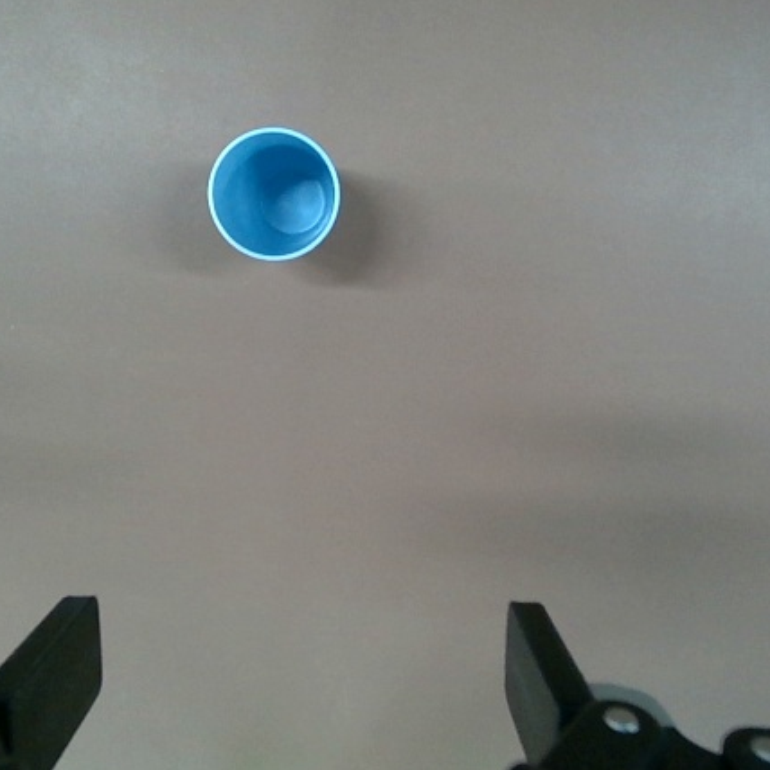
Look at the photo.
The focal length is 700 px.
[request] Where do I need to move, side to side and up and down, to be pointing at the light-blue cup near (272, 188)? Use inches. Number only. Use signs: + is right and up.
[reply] [-1.9, 5.8]
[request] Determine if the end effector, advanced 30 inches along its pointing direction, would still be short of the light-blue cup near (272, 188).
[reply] No.
